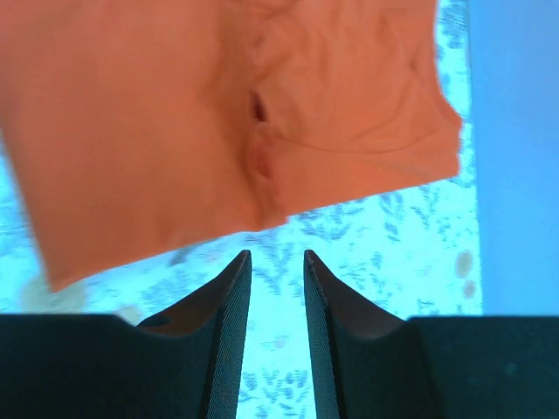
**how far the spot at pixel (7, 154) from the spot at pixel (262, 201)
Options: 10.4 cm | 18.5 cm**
18.5 cm

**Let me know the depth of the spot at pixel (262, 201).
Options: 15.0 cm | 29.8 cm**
29.8 cm

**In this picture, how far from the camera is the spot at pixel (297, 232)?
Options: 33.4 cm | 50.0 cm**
33.4 cm

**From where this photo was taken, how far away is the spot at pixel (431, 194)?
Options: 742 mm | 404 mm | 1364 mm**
404 mm

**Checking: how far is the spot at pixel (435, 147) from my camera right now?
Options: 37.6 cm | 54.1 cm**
37.6 cm

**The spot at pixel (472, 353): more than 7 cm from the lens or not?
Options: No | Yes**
No

